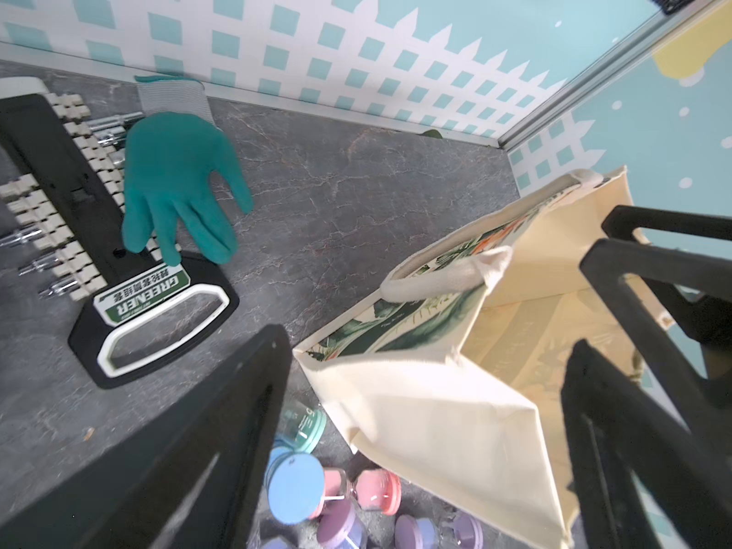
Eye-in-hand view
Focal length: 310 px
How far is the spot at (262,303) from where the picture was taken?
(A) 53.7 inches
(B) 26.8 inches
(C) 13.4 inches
C
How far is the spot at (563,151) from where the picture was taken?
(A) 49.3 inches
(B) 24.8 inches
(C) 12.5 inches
B
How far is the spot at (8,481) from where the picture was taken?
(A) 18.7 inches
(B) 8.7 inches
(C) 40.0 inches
B
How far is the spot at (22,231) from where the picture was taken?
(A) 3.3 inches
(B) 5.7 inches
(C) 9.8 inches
C
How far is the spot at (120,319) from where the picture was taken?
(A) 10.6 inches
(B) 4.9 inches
A
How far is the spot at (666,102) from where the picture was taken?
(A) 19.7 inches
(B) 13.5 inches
A
